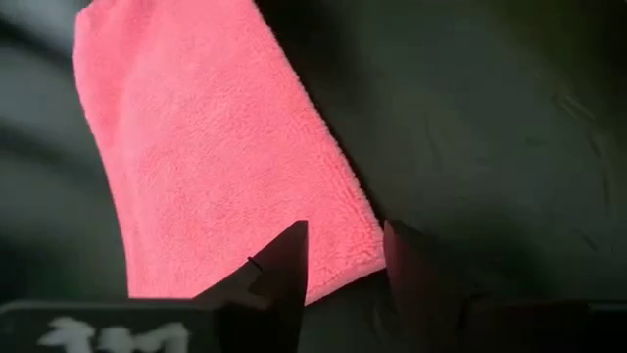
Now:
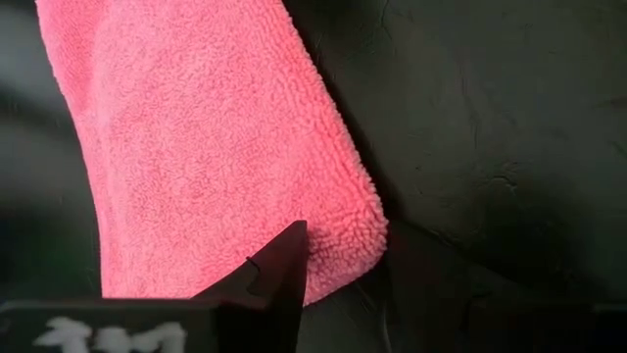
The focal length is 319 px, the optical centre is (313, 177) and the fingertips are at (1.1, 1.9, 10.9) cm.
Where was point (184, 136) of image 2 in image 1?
[208, 168]
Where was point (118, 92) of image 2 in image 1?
[146, 132]
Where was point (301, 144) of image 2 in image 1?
[313, 173]
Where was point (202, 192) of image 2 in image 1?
[224, 213]
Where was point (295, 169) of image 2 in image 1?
[308, 191]
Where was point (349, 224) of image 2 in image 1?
[353, 232]
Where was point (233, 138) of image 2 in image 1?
[251, 169]
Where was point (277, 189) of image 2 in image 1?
[293, 208]
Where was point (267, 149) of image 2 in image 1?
[282, 177]
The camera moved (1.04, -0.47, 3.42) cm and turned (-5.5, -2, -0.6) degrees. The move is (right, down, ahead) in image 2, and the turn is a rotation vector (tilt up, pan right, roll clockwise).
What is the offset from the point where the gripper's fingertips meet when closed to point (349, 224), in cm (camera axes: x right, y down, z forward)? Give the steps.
Same point in image 1: (353, 232)
Lens distortion: small
Without the rotation = (353, 232) rotated by (5.5, 2, 0.6) degrees = (363, 202)
Shift in y = 202 - 224 = -22 px
Pixels from centre = 202 - 177 = 25 px
Depth = (focal length × move down - pixels from centre × move ahead) / shift = (319 × (-0.47) - 25 × 3.42) / (-22) = (-149.93 - 85.5) / (-22) = -235.43 / (-22) = 10.7 cm
Right of the camera = (x - centre x) × depth / focal length = (349 - 313) × 10.7 / 319 = 1.2 cm
Down from the camera = (y - centre y) × depth / focal length = (224 - 177) × 10.7 / 319 = 1.6 cm
Offset = (right, down, depth) - fingertips = (1.2, 1.6, 10.7) - (1.1, 1.9, 10.9) = (0.1, -0.3, -0.2) cm
If I closed now, would that point be between the fingertips? yes
